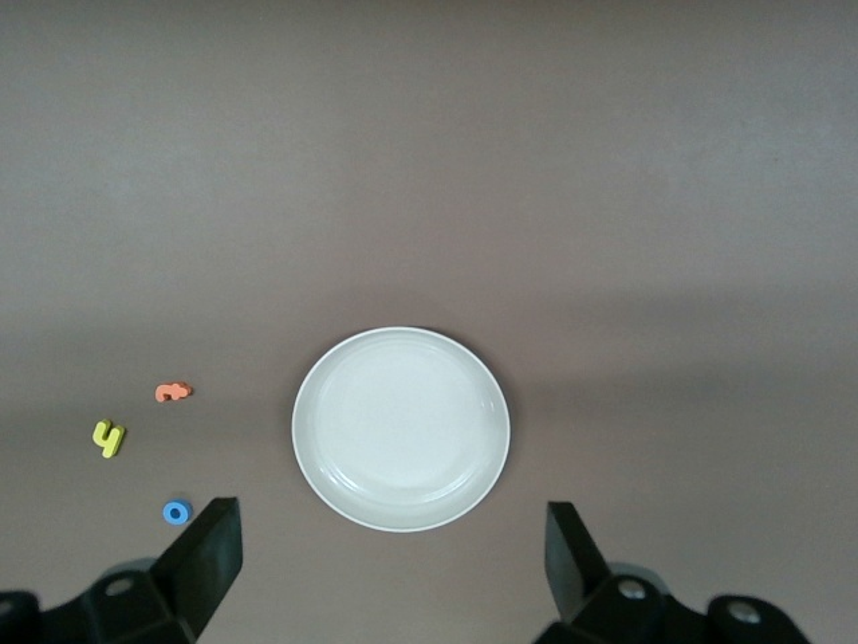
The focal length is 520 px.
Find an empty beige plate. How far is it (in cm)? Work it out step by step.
Position in the image: (401, 430)
Endpoints: (291, 430), (510, 430)
Size in the image = 510 − 291 = 219 px
Physical size ≈ 20.0 cm
Depth = focal length × physical size ÷ size in the image = 520 × 20.0 ÷ 219 = 47.5 cm
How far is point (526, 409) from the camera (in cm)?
49.1
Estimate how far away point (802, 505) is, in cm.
50.2
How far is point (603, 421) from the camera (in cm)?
49.2
